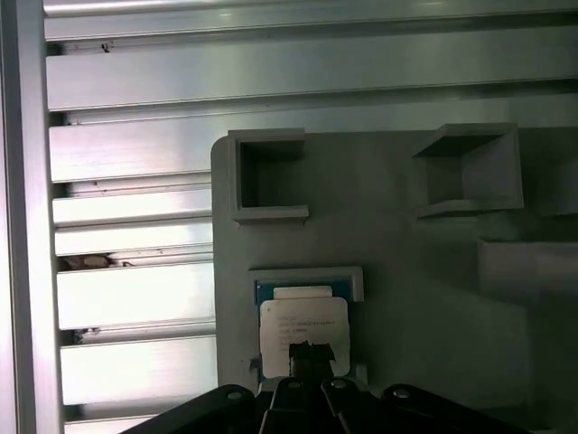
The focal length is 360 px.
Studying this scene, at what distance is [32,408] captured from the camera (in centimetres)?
18.7

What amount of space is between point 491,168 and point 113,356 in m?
0.214

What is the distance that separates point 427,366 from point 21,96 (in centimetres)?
26.5

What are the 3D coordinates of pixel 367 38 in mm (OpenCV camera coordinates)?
(44, -103, 200)

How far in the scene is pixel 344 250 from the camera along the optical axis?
0.189 meters

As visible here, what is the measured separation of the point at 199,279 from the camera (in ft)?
0.630

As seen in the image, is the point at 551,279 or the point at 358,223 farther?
the point at 358,223

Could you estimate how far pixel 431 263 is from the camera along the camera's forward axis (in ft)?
0.622

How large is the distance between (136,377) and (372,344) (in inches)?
5.01

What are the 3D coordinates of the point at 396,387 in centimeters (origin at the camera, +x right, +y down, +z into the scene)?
(3.4, 5.2, 11.1)

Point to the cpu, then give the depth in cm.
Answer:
(302,325), 17.2 cm

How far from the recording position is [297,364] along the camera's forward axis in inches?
5.73

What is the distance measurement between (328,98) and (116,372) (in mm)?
189

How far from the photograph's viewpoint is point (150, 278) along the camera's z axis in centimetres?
19.2

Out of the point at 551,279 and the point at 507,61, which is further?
the point at 507,61

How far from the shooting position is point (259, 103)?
0.198m

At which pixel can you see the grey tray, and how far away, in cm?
(406, 271), 18.9 cm

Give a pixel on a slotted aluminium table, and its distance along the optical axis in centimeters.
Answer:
[135, 299], 19.2 centimeters

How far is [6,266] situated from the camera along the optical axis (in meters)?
0.189
